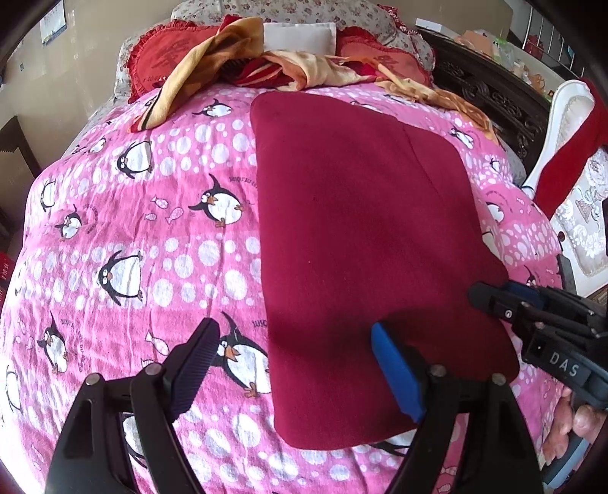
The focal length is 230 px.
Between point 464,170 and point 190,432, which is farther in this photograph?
point 464,170

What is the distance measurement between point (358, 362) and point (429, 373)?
4.5cm

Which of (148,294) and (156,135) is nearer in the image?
(148,294)

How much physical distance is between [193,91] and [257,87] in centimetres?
10.2

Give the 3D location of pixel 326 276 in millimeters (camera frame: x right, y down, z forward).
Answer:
(17, 9, 122)

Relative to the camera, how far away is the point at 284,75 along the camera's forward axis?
27.7cm

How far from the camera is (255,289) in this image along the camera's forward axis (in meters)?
0.173

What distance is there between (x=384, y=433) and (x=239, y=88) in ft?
1.335

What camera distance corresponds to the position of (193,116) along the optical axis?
224 mm

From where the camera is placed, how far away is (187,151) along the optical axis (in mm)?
211

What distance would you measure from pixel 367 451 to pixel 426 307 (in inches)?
4.28

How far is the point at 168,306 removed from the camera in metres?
0.160

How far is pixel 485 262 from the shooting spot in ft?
0.442

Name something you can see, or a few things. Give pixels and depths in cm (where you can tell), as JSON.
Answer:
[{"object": "dark red garment", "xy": [361, 227], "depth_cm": 13.2}, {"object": "pink penguin blanket", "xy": [151, 246], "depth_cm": 18.2}, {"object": "white chair", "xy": [570, 113]}]

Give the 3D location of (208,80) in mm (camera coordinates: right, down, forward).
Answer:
(-119, -252, 238)

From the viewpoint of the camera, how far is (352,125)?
162mm

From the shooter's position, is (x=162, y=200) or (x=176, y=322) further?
(x=162, y=200)

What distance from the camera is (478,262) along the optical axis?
0.440 ft
